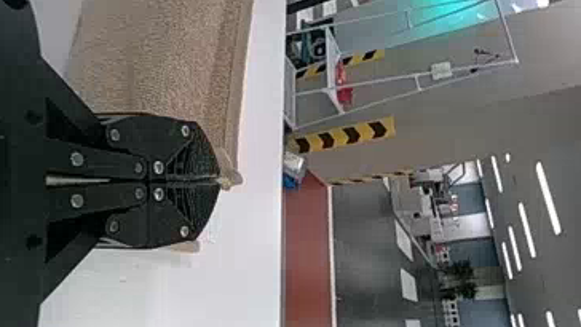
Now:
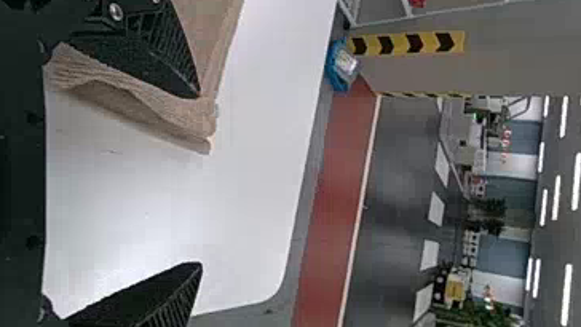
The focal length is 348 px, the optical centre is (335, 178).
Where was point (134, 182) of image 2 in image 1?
[129, 306]
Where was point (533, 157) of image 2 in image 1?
[483, 214]
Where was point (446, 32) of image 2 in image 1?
[377, 121]
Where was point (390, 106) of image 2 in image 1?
[341, 193]
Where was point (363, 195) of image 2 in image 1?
[333, 286]
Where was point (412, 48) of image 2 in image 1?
[351, 139]
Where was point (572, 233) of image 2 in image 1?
[540, 280]
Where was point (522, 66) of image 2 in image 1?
[448, 138]
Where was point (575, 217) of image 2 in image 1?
[538, 264]
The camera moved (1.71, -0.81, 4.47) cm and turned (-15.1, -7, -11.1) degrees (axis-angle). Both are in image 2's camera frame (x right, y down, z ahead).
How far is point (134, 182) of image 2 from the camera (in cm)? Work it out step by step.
In image 1: (129, 306)
Lens distortion: small
Without the rotation = (129, 306) rotated by (15.1, 7, 11.1) degrees = (180, 172)
Parallax in x = 180 - 134 = 46 px
Pixels from centre = 180 - 335 = -155 px
Depth = (focal length * move right - pixels from centre * move ahead) / parallax = (348 * 1.71 - (-155) * 4.47) / 46 = (595.08 - (-692.85)) / 46 = 1287.93 / 46 = 28.0 cm
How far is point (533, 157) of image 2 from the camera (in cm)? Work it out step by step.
In image 1: (483, 214)
Lens distortion: small
Without the rotation = (483, 214) rotated by (15.1, 7, 11.1) degrees = (534, 156)
Parallax in x = 534 - 533 = 1 px, too small to triangulate
Depth by eye: about 1369.2 cm
